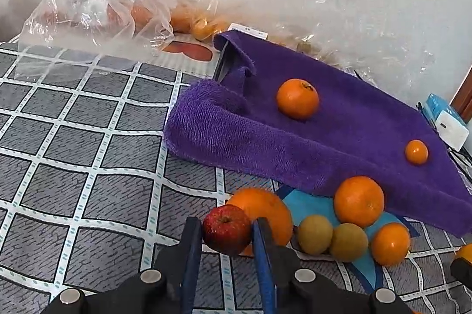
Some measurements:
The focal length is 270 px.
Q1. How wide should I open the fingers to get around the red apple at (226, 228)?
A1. 2.3 centimetres

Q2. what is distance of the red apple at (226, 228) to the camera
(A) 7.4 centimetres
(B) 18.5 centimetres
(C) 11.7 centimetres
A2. (C)

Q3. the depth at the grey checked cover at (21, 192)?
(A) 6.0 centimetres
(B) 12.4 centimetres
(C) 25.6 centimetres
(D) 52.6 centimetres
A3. (B)

